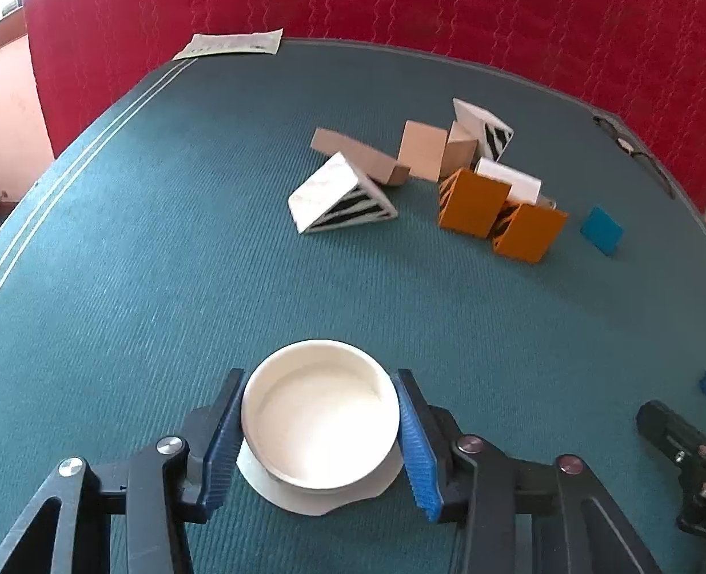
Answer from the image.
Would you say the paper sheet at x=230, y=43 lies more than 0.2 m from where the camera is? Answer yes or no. yes
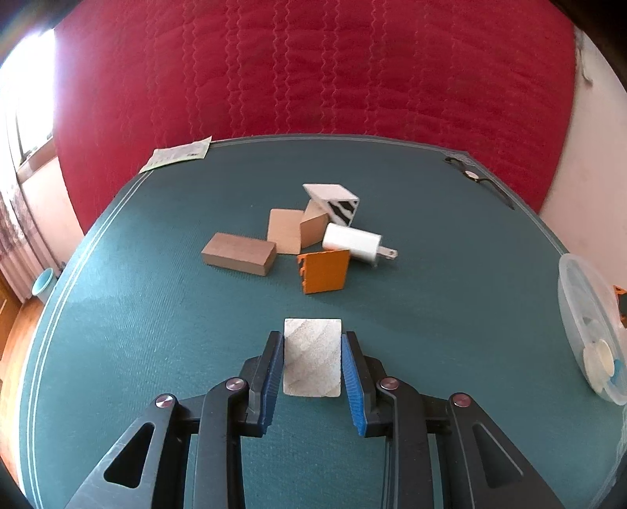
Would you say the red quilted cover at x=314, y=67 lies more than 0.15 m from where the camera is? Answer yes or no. yes
